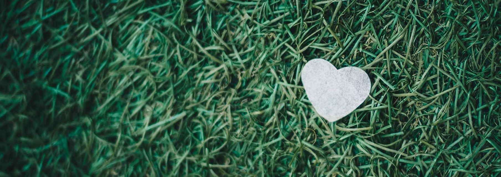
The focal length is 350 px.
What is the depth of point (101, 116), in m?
0.207
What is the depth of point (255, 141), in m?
0.208
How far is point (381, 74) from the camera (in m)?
0.205
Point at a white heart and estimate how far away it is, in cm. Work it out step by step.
Location: (334, 88)
Edges: (301, 76), (365, 98)
Span in the image = sqrt((365 - 301)^2 + (98 - 76)^2) = 68 px
Physical span ≈ 4.0 cm
Distance from the camera = focal length * physical span / span in the image = 350 * 4.0 / 68 = 20.6 cm
